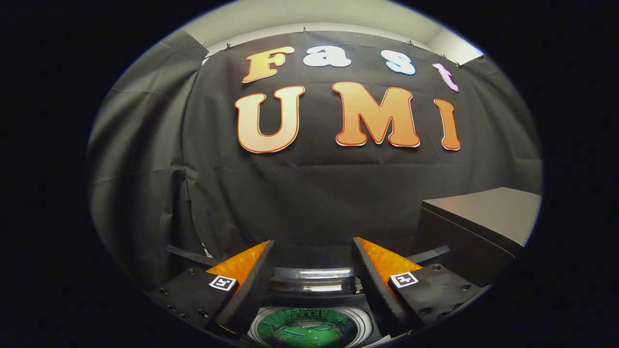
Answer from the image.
Between pixel 243,274 and pixel 282,161, which is further from where the shot was taken?
pixel 282,161

Depth ordering question: pixel 421,228 in front of pixel 194,134 relative to the camera? Return a boolean.
true

Please estimate how far pixel 282,161 lies from pixel 194,134. [centimeters]
about 47.1 centimetres

Estimate how far from the lens pixel 344,108 is. [centimeters]
about 53.8 centimetres

Distance from pixel 346,249 to pixel 344,108? [centimeters]
about 66.2 centimetres

